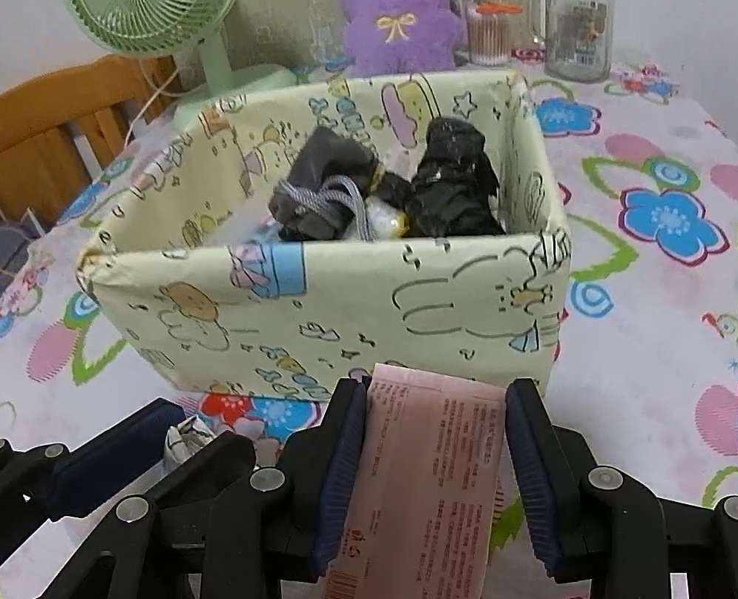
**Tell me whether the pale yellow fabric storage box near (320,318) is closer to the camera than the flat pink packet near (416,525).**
no

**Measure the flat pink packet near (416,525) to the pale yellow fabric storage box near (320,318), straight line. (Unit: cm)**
8.1 centimeters

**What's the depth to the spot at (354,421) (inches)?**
4.3 inches

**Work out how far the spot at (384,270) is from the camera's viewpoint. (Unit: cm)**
13.8 centimeters

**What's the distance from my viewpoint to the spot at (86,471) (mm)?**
109 millimeters

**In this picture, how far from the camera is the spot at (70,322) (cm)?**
30.3 centimeters

